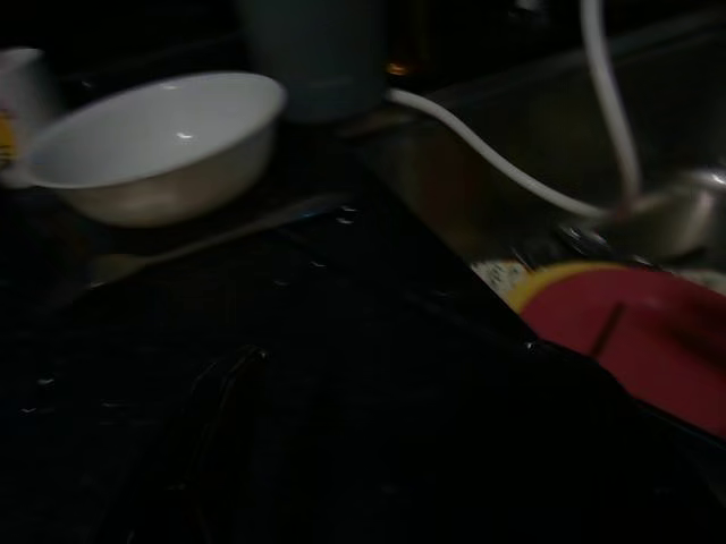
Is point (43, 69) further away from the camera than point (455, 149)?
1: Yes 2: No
2
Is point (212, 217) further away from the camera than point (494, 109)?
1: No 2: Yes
1
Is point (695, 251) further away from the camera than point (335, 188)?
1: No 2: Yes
2
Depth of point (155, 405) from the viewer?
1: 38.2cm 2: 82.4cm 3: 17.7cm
3
